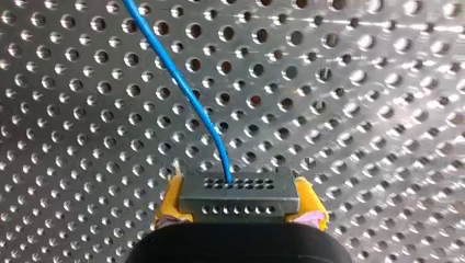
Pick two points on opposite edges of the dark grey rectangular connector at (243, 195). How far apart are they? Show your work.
Physical span ≈ 4.0 cm
Opposite edges: (180, 196), (297, 195)
Span in the image = √((297 − 180)² + (196 − 195)²) = 117 px
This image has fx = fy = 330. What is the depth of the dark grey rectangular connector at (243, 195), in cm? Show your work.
Depth = focal length × physical span / span in the image = 330 × 4.0 / 117 = 11.3 cm
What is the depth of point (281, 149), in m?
0.22
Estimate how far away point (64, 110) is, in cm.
23.2
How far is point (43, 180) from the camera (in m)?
0.26
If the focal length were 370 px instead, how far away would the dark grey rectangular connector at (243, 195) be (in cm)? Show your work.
Depth = focal length × physical span / span in the image = 370 × 4.0 / 117 = 12.6 cm
